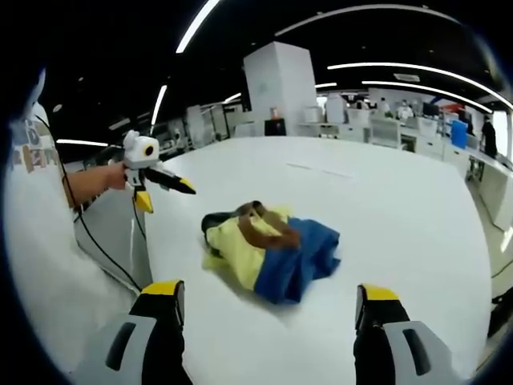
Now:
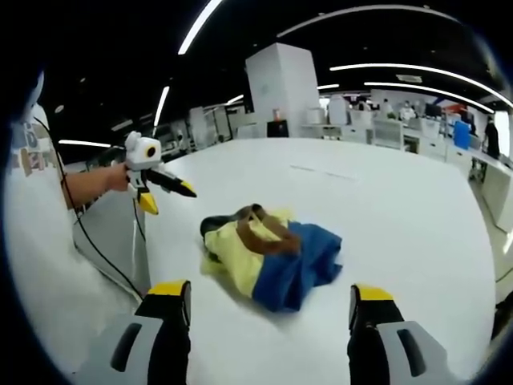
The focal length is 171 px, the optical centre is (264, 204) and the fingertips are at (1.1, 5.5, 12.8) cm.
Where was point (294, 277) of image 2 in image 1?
[294, 271]
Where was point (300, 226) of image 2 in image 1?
[299, 222]
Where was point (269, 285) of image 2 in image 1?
[271, 278]
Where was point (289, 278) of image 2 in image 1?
[289, 272]
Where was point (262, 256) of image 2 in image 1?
[264, 250]
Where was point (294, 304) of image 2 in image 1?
[295, 296]
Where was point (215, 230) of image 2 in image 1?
[216, 226]
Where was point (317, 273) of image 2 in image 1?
[316, 266]
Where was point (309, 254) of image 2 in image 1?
[309, 249]
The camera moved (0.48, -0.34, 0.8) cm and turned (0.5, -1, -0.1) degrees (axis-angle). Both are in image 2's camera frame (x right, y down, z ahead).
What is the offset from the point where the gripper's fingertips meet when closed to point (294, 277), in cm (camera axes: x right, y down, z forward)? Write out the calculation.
In image 1: (294, 271)
Lens distortion: small
Corrected for the turn = (294, 271) rotated by (-0.5, 1, 0.1) degrees = (297, 273)
Shift in y = 273 - 277 = -4 px, too small to triangulate
Estimated depth ≈ 17.8 cm
Right of the camera ≈ 3.4 cm
Down from the camera ≈ 8.3 cm
Offset = (right, down, depth) - fingertips = (3.4, 8.3, 17.8) - (1.1, 5.5, 12.8) = (2.3, 2.8, 5.0) cm
Between the fingers? no
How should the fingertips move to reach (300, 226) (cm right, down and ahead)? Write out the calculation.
In image 1: (299, 222)
Lens distortion: small
Corrected for the turn = (299, 222) rotated by (-0.5, 1, 0.1) degrees = (302, 224)
Shift in x = 302 - 300 = 2 px, too small to triangulate
Estimated depth ≈ 24.2 cm
Right of the camera = (x - centre x) * depth / focal length = (300 - 264) * 24.2 / 171 = 5.1 cm
Down from the camera = (y - centre y) * depth / focal length = (226 - 204) * 24.2 / 171 = 3.1 cm
Offset = (right, down, depth) - fingertips = (5.1, 3.1, 24.2) - (1.1, 5.5, 12.8) = (4.0, -2.4, 11.4) cm
Between the fingers? no
